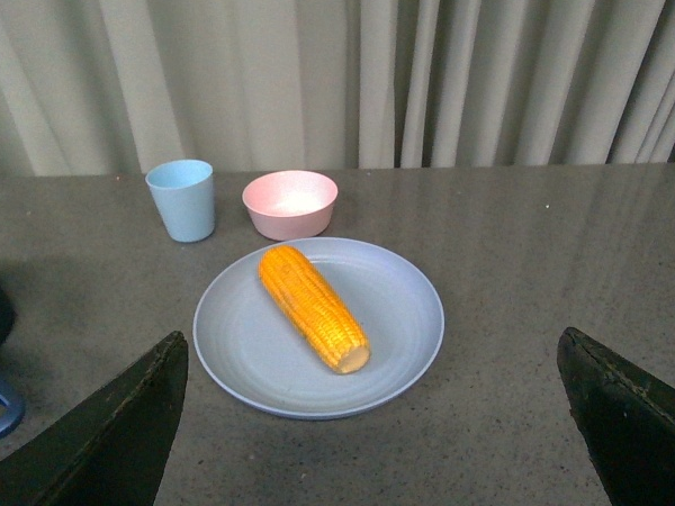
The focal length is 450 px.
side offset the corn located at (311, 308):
left: 3cm
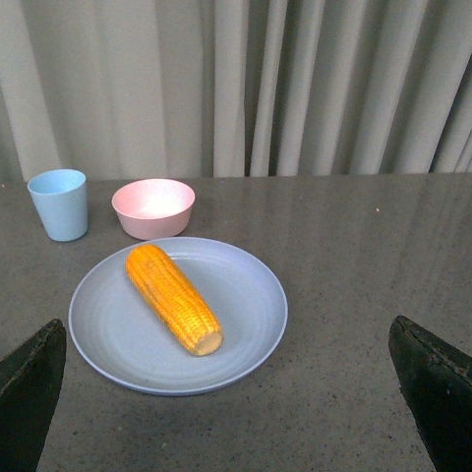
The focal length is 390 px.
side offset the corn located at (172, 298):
left: 3cm
